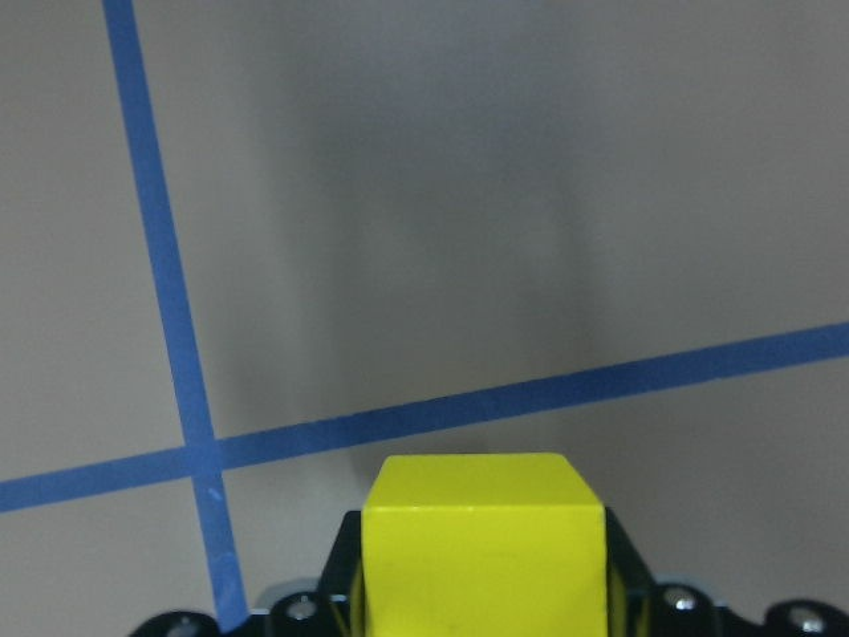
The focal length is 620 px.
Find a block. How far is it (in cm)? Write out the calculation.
Location: (484, 544)
Edge pixels: (362, 545), (605, 545)
Apparent size = 605 − 362 = 243 px
True size ≈ 4.9 cm
Depth = focal length × true size ÷ apparent size = 620 × 4.9 ÷ 243 = 12.5 cm
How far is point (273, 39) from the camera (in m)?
0.192
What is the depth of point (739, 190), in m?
0.182
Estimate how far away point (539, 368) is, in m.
0.186
